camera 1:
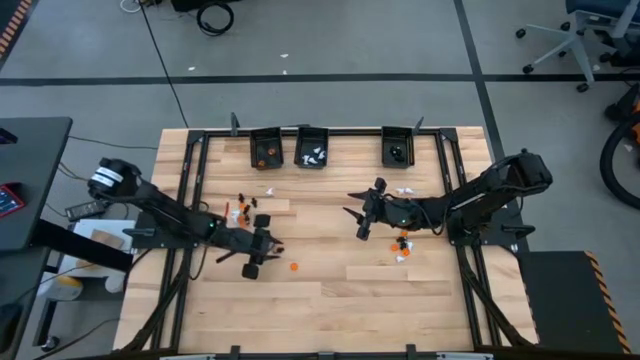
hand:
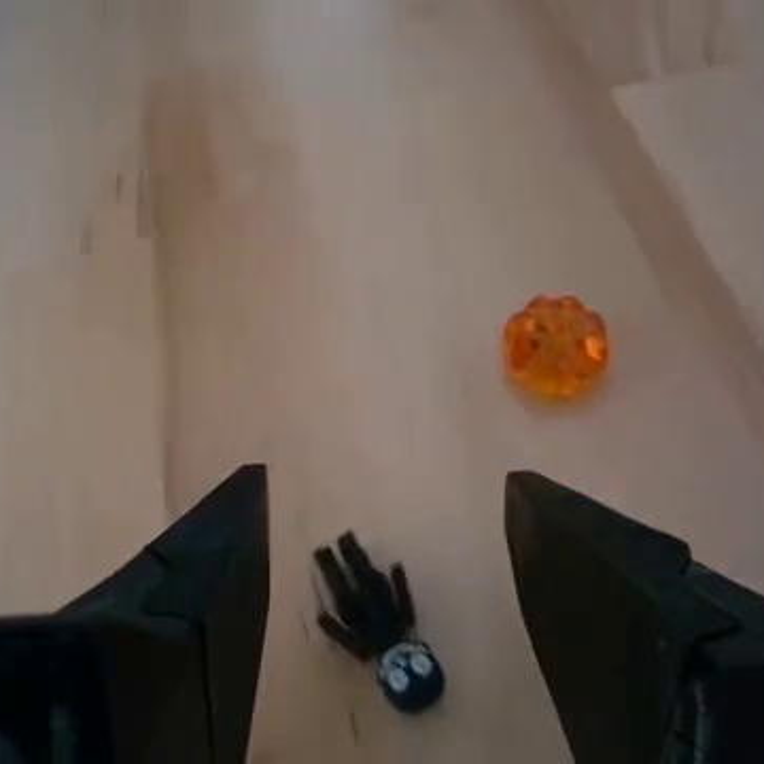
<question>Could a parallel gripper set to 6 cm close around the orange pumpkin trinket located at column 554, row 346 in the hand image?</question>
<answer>yes</answer>
